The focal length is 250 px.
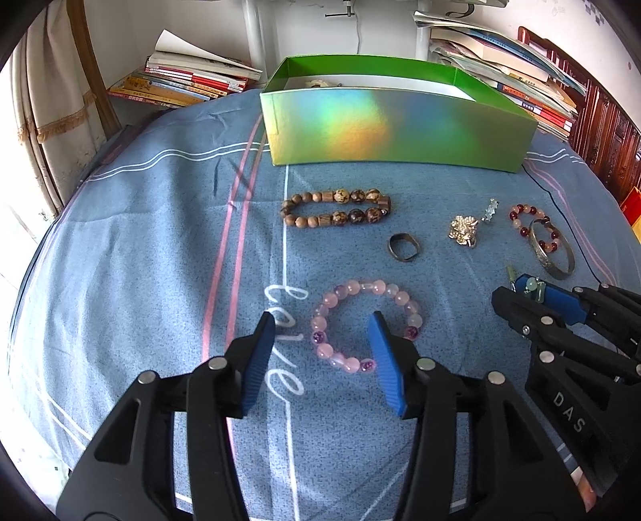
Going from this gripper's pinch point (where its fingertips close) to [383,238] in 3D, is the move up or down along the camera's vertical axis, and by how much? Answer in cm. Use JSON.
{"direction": "up", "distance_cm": 4.5}

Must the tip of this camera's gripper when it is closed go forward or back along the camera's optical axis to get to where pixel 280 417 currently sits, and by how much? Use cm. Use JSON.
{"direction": "back", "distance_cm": 3.1}

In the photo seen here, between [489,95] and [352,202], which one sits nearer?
[352,202]

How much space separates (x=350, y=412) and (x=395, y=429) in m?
0.02

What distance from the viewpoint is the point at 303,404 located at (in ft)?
0.34

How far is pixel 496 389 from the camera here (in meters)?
0.06

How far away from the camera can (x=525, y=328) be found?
0.09 metres

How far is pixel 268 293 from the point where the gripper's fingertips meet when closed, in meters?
0.03

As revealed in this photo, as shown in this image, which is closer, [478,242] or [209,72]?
[478,242]

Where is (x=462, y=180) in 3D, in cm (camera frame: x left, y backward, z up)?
(-13.4, -19.7, 7.0)

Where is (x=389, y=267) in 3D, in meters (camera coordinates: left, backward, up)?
(-0.043, -0.148, -0.008)

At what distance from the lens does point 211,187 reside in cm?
20.5

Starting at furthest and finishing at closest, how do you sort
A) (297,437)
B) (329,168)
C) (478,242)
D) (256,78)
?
(256,78)
(329,168)
(478,242)
(297,437)

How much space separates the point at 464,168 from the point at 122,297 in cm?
32.7

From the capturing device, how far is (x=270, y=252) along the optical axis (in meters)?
0.16

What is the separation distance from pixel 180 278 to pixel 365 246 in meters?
0.13

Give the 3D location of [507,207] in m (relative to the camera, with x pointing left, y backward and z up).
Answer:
(-0.172, -0.175, 0.043)

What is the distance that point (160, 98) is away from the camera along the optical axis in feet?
1.09

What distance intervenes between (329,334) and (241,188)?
143 millimetres

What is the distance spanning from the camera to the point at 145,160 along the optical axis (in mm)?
261

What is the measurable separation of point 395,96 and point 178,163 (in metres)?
0.23

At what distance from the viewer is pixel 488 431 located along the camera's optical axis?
4.3cm

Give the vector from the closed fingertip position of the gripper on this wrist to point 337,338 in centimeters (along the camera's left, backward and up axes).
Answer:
(-0.9, 0.7, -0.9)

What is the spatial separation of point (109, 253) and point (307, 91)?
22.4 centimetres

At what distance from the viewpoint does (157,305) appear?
138 mm

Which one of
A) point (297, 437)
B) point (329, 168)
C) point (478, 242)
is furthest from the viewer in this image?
point (329, 168)

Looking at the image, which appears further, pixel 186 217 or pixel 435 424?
pixel 186 217
